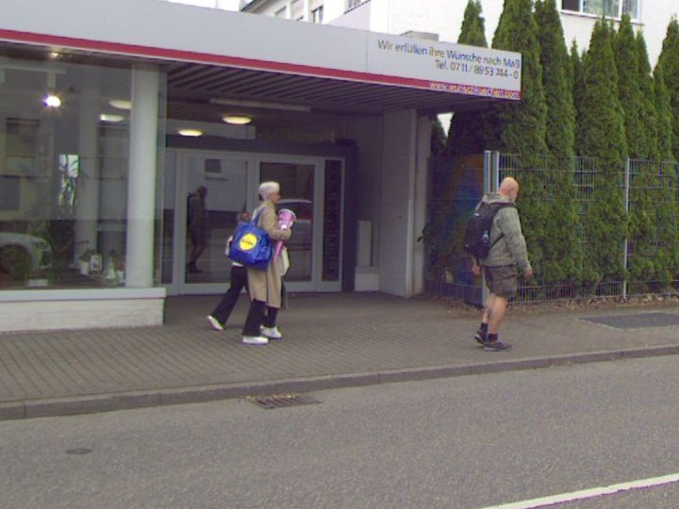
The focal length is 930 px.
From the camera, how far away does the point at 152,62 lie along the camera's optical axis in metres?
10.7

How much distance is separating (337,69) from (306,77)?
0.94 meters

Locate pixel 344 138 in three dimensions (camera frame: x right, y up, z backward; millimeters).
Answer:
(103, 1804, -14952)

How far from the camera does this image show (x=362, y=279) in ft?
50.5

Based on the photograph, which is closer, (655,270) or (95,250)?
(95,250)

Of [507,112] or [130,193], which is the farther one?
[507,112]

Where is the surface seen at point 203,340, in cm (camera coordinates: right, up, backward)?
(-133, -82, -955)

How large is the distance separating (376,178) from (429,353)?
6.61 m

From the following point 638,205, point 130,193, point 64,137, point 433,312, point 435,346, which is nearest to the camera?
point 435,346

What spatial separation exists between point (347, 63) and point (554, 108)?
369 centimetres

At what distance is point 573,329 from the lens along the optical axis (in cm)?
1072

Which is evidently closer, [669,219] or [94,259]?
[94,259]

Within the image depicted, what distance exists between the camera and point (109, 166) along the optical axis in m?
13.5

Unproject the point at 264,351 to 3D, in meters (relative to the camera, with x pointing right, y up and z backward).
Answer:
(-0.69, -0.88, -9.13)

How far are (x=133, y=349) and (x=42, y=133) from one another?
10116 mm

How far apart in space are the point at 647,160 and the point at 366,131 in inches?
186

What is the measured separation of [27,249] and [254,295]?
13.0 ft

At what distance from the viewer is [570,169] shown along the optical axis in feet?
44.8

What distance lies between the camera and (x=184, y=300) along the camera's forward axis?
40.8ft

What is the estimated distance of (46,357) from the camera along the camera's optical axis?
8699 millimetres

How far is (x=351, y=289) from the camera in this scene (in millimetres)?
14372

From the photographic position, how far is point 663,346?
10.1 metres

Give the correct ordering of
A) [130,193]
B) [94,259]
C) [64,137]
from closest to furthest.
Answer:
[130,193], [94,259], [64,137]
